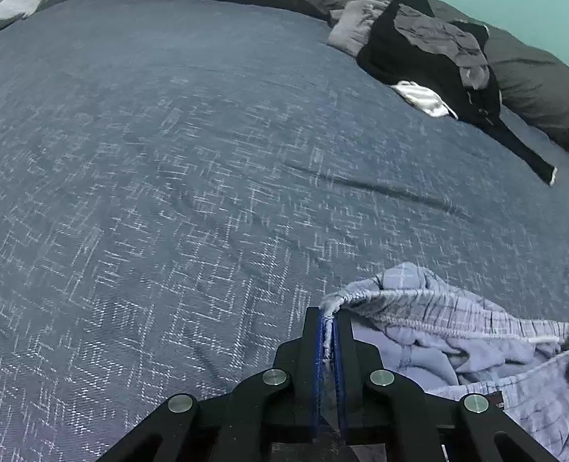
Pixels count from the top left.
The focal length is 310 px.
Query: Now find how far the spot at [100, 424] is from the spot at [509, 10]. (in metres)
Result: Around 1.358 metres.
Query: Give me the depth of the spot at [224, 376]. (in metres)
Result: It's 0.145 metres away.
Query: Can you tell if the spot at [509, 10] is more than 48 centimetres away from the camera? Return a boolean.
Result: True
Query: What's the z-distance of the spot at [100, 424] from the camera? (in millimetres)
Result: Estimated at 110 millimetres.
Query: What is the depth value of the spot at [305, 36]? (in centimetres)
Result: 52.8 centimetres from the camera.
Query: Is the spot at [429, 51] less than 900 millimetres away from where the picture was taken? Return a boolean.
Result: True
